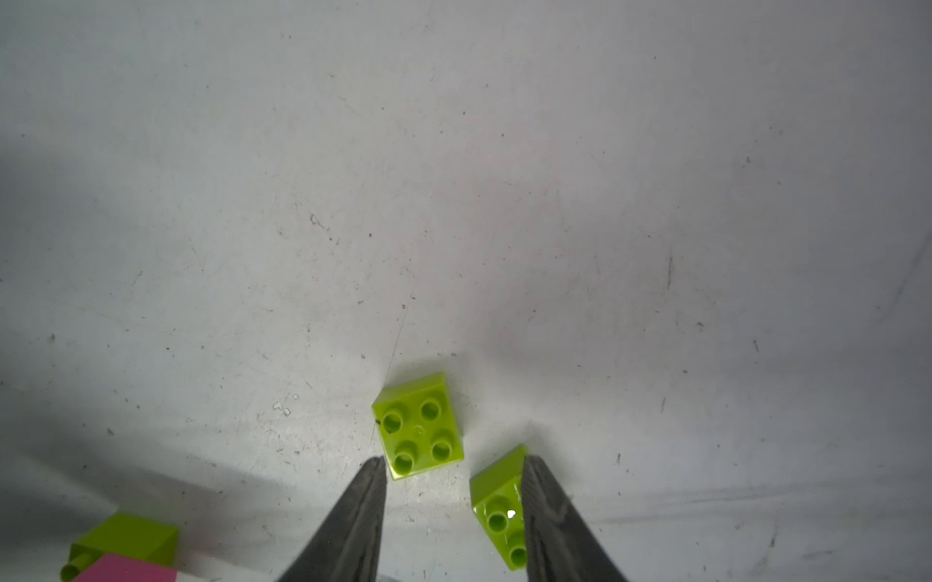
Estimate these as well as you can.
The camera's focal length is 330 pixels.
measured fingertip distance to the lego at <415, 419>	4 cm.
